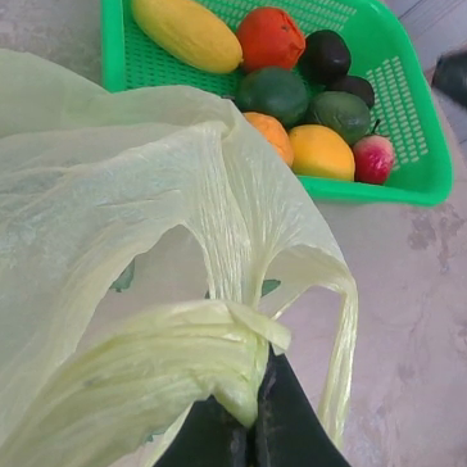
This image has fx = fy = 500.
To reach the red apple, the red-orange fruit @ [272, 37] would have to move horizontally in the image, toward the right.
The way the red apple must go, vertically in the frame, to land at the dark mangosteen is up.
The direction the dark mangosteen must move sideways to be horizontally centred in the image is left.
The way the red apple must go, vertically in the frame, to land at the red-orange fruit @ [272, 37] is up.
